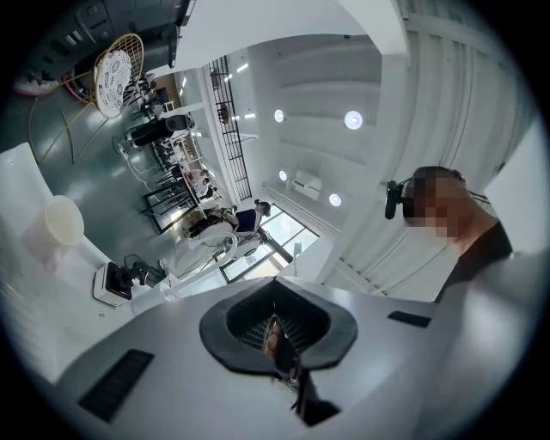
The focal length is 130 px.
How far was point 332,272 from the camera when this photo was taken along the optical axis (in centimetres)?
317.2

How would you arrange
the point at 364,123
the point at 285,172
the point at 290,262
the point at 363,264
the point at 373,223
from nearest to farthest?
the point at 373,223 → the point at 363,264 → the point at 364,123 → the point at 290,262 → the point at 285,172

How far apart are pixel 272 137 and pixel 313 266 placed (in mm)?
6501

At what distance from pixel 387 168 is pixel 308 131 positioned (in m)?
4.913

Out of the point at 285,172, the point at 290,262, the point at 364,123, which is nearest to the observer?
the point at 364,123

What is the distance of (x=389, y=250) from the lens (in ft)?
5.169

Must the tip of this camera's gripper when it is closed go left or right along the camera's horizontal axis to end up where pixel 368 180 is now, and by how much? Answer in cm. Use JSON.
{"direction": "right", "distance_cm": 109.1}

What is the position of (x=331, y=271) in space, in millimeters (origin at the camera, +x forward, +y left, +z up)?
(3164, -1557, -1498)

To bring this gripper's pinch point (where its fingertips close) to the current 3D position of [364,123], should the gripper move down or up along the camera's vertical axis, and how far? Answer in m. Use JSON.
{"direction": "up", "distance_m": 3.062}

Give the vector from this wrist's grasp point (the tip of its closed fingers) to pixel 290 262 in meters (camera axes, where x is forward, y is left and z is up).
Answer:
(4.859, -0.689, -1.822)

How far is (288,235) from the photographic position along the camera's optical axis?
5.864 meters

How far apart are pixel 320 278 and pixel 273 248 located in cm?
249.2

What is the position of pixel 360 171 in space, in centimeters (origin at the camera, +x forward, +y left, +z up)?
(410.1, -319.1, 162.2)

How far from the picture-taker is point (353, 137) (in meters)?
3.701

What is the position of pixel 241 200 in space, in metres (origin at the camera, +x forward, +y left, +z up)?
(7.300, 1.859, 0.862)

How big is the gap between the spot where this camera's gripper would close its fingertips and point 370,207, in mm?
2033

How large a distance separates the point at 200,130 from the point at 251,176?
138.08 inches

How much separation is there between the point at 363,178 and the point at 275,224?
5.258m

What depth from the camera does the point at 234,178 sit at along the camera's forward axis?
6276mm

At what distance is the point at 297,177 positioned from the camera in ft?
18.618

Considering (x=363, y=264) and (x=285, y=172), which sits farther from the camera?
(x=285, y=172)

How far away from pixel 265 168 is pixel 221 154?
2.737 metres

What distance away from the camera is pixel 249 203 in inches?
283.65

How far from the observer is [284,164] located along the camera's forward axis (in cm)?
699.6

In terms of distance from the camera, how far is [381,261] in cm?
176.4

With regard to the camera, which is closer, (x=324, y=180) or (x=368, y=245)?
(x=368, y=245)

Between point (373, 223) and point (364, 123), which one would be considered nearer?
point (373, 223)
